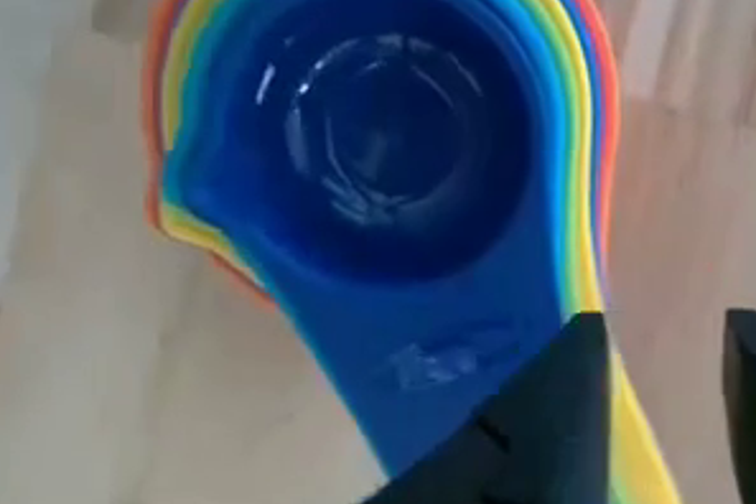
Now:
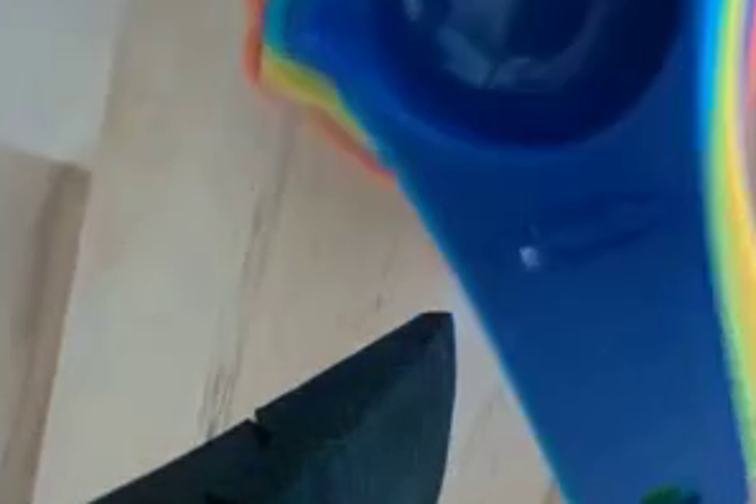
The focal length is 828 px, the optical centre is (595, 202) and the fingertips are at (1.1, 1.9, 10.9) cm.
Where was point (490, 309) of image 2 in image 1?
[370, 425]
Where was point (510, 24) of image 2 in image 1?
[383, 173]
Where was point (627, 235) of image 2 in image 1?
[492, 354]
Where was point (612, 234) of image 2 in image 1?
[478, 354]
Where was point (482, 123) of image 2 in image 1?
[361, 260]
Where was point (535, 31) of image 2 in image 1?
[407, 178]
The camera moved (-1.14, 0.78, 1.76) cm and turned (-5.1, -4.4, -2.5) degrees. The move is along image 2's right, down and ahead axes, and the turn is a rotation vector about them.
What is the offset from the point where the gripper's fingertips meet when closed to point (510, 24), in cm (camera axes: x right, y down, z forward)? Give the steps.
In image 1: (383, 173)
Lens distortion: small
Corrected for the turn = (383, 173) rotated by (5.1, 4.4, 2.5) degrees = (451, 92)
Disparity in y = 92 - 24 = 68 px
Pixels from centre = 92 - 202 = -110 px
Depth = (focal length · move down - pixels from centre · move ahead) / disparity = (828 · 0.78 - (-110) · 1.76) / 68 = (645.84 - (-193.6)) / 68 = 839.44 / 68 = 12.3 cm
Right of the camera = (x - centre x) · depth / focal length = (510 - 595) · 12.3 / 828 = -1.3 cm
Down from the camera = (y - centre y) · depth / focal length = (24 - 202) · 12.3 / 828 = -2.6 cm
From the fingertips = (right, down, depth) - fingertips = (-1.3, -2.6, 12.3) - (1.1, 1.9, 10.9) = (-2.4, -4.5, 1.4) cm
Between the fingers? no
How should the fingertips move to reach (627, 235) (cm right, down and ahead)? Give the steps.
In image 1: (492, 354)
Lens distortion: small
Corrected for the turn = (492, 354) rotated by (5.1, 4.4, 2.5) degrees = (552, 275)
Disparity in x = 552 - 627 = -75 px
Pixels from centre = 552 - 595 = -43 px
Depth = (focal length · move right - pixels from centre · move ahead) / disparity = (828 · (-1.14) - (-43) · 1.76) / (-75) = (-943.92 - (-75.68)) / (-75) = -868.24 / (-75) = 11.6 cm
Right of the camera = (x - centre x) · depth / focal length = (627 - 595) · 11.6 / 828 = 0.4 cm
Down from the camera = (y - centre y) · depth / focal length = (235 - 202) · 11.6 / 828 = 0.5 cm
From the fingertips = (right, down, depth) - fingertips = (0.4, 0.5, 11.6) - (1.1, 1.9, 10.9) = (-0.7, -1.4, 0.7) cm
Between the fingers? maybe
